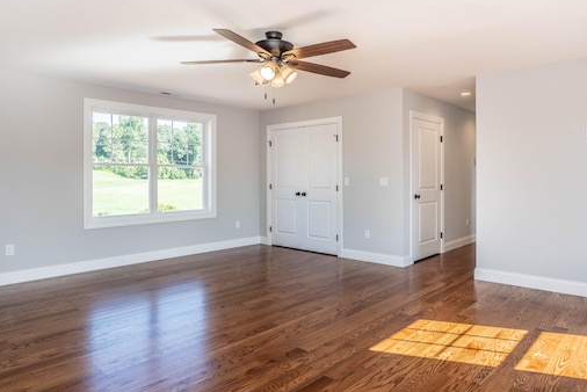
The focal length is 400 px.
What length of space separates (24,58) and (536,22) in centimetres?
462

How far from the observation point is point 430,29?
300 centimetres

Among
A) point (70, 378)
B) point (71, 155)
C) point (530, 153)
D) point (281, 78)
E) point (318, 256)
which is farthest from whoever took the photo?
point (318, 256)

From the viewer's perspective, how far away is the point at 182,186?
20.3ft

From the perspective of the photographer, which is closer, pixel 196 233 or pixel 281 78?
pixel 281 78

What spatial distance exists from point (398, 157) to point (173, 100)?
3.35 meters

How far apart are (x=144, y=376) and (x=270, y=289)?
191cm

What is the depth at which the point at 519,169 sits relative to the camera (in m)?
4.13

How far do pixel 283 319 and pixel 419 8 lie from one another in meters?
2.60

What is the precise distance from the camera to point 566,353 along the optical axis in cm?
259

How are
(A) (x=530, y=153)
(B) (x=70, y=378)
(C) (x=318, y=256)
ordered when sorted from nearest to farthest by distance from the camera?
1. (B) (x=70, y=378)
2. (A) (x=530, y=153)
3. (C) (x=318, y=256)

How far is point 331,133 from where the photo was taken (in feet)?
19.5

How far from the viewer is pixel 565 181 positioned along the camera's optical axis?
383 cm

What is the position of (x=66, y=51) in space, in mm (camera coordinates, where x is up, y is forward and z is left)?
(1348, 3771, 2102)

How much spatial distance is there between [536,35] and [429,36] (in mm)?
863

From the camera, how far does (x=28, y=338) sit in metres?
3.12

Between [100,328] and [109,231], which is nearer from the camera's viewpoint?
[100,328]

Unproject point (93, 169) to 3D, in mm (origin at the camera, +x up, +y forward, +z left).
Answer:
(345, 5285, 2572)

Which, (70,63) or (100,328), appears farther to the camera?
(70,63)

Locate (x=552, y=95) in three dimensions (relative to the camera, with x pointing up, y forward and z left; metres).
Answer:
(1.02, 3.86, -2.64)

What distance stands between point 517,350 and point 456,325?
540 mm

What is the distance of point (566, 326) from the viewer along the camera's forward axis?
9.97 ft

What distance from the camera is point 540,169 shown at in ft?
13.1
